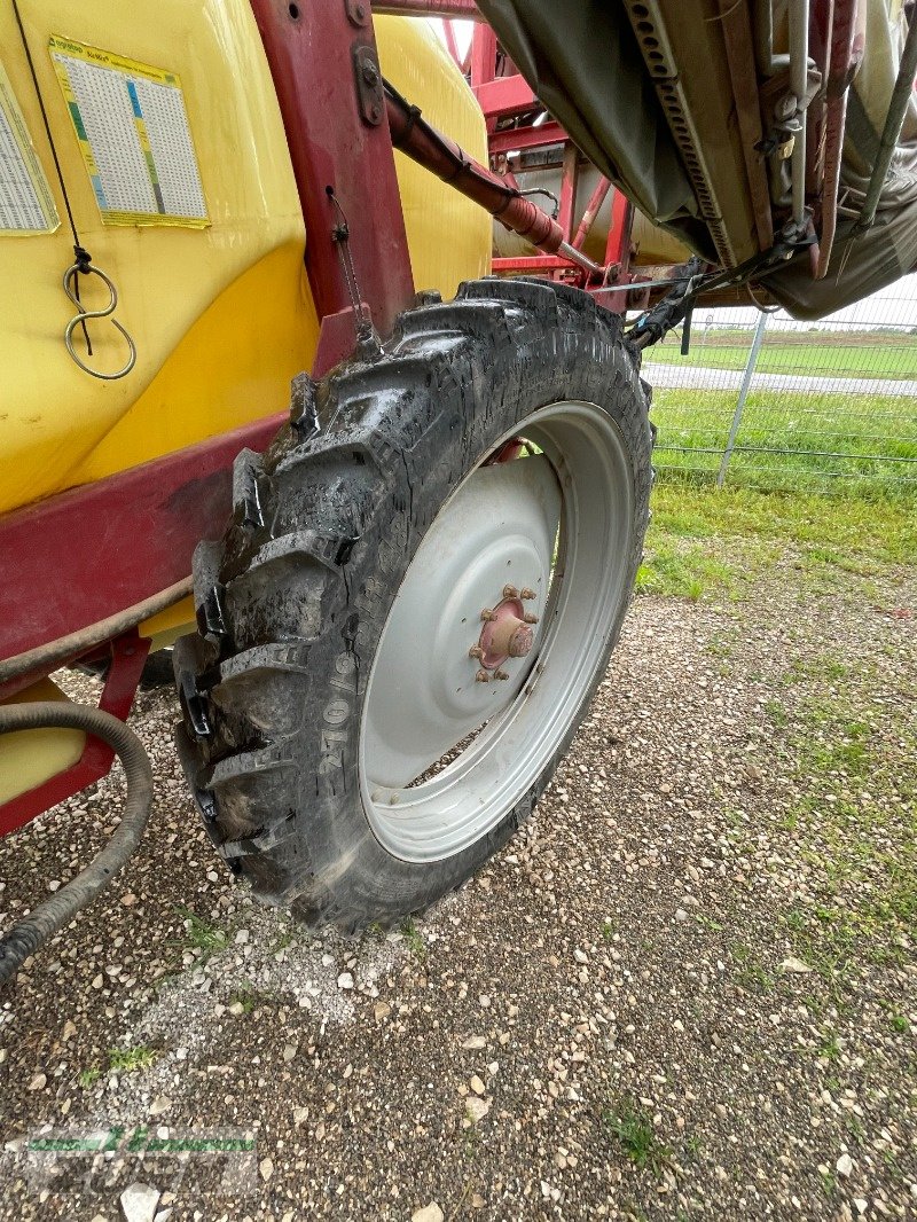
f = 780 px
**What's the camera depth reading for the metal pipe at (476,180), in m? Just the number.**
2.41

